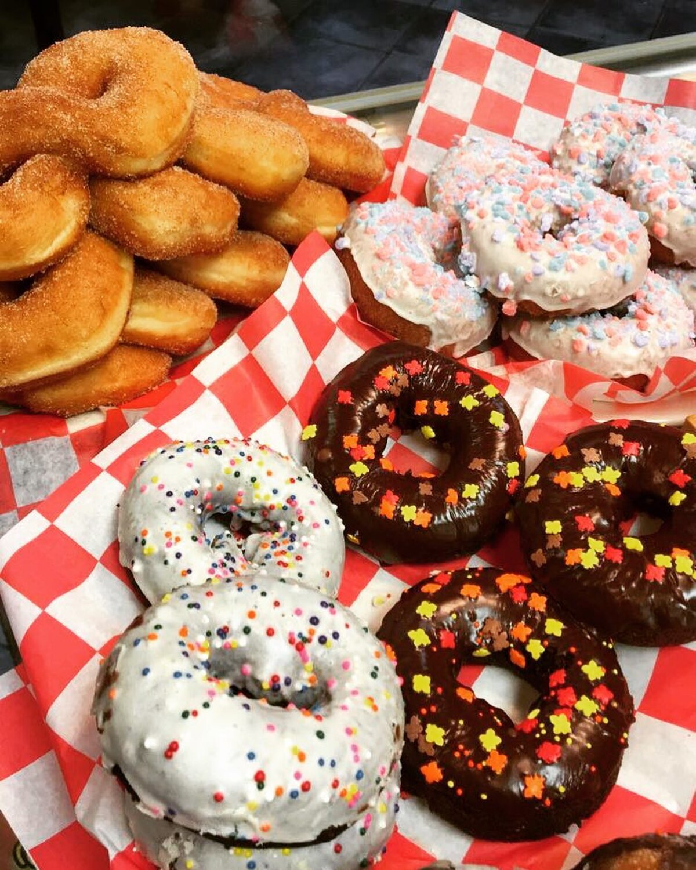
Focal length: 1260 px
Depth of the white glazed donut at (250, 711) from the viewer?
0.373 m

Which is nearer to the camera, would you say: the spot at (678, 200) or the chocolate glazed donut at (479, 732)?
the chocolate glazed donut at (479, 732)

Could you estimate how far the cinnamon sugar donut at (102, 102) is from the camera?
0.472 m

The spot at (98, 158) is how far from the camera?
0.473 m

